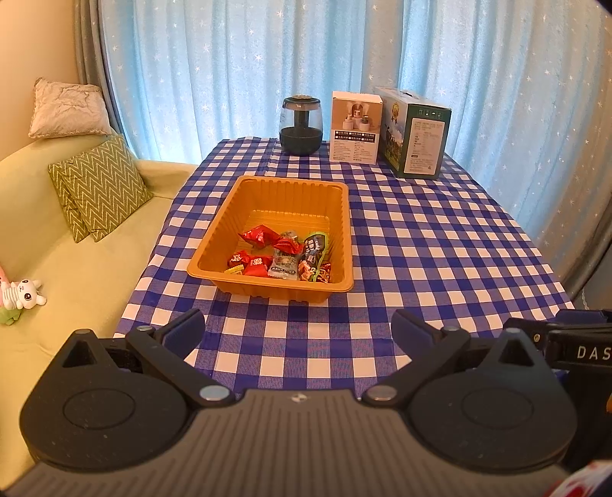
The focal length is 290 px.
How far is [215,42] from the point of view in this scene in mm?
889

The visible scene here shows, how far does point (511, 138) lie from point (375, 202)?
2.372ft

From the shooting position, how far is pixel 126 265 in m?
0.905

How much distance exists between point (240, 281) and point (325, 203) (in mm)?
271

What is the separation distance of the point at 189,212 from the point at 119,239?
26.77 inches

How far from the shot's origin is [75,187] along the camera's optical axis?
907 mm

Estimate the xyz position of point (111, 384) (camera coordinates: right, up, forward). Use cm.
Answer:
(-4.7, -3.6, 5.4)

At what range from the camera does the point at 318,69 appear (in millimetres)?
891

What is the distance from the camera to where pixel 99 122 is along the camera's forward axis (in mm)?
1026

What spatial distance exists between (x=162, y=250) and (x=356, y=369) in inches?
14.92

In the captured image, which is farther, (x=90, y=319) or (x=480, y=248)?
(x=90, y=319)

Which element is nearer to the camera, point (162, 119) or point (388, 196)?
point (388, 196)

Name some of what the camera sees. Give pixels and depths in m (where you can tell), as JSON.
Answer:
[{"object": "orange plastic tray", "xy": [214, 252], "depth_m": 0.414}, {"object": "white box", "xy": [355, 127], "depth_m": 0.710}, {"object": "plush toy", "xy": [23, 296]}, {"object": "yellow-green sofa", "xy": [49, 237]}, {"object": "green box", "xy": [414, 132], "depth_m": 0.625}]

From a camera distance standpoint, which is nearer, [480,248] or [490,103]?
[480,248]

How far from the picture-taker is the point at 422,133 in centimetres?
62.7

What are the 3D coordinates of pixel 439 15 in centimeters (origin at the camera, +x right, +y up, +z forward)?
(46.1, 73.9, 62.3)

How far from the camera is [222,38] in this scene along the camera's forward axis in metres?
0.882

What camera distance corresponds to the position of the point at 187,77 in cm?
102.4
